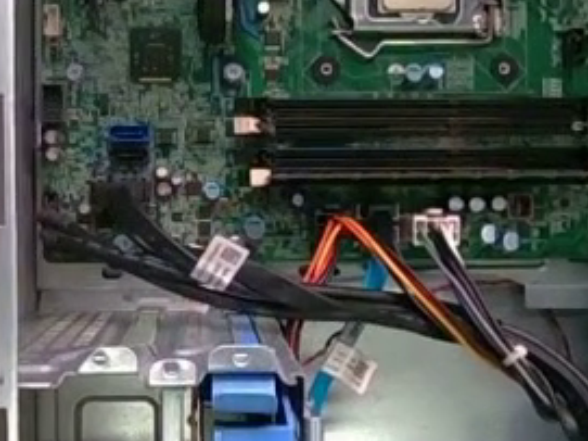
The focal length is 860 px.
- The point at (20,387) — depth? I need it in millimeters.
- 213 mm
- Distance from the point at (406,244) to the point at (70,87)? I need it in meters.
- 0.153 m
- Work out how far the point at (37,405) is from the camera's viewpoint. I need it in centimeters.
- 36.3 cm
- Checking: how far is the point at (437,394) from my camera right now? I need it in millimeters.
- 389 mm
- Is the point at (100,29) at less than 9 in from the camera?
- nope
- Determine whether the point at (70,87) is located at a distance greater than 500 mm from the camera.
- nope
